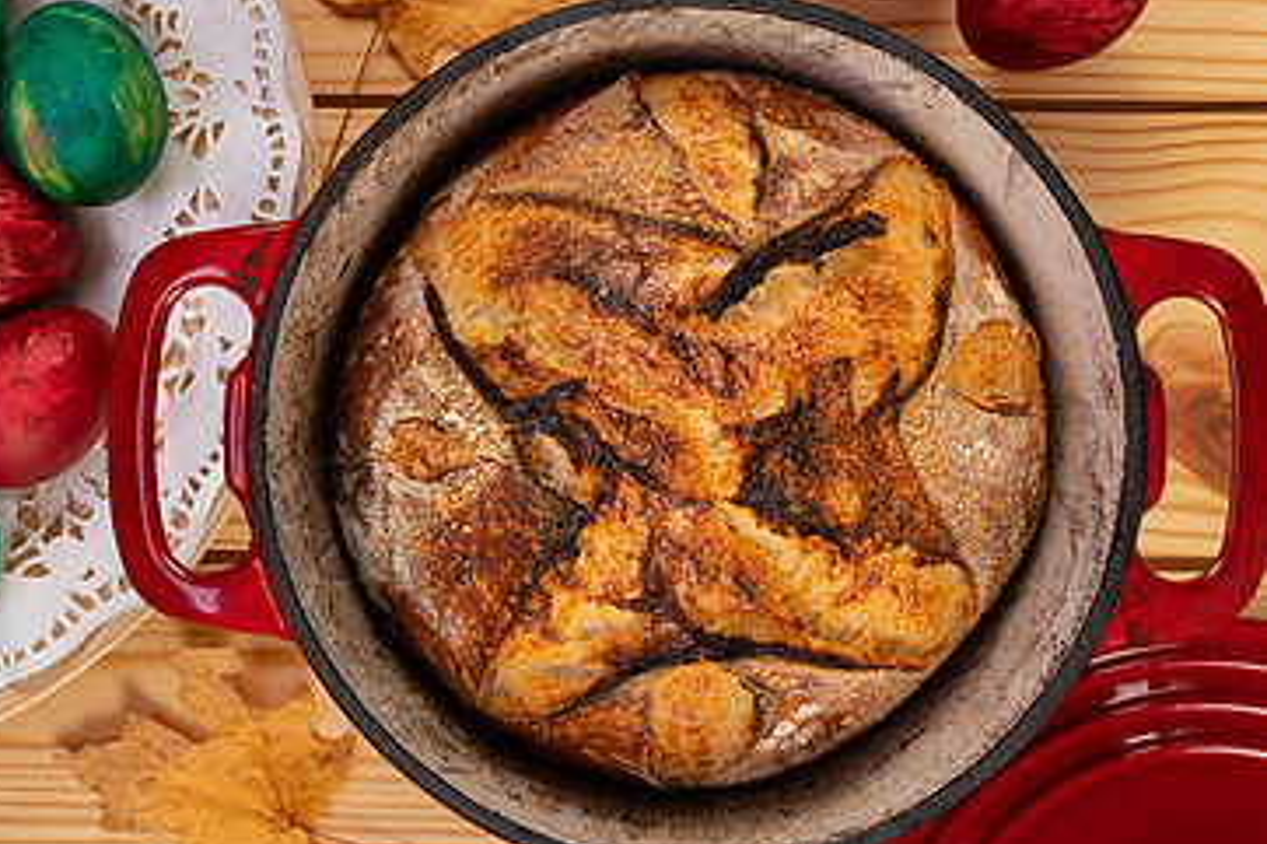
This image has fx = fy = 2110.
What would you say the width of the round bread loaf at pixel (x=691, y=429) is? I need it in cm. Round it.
around 19 cm

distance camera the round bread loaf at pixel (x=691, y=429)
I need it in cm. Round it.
around 55 cm

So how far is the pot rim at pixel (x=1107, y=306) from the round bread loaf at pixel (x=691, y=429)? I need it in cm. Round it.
around 11 cm

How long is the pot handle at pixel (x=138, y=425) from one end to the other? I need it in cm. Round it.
around 10 cm

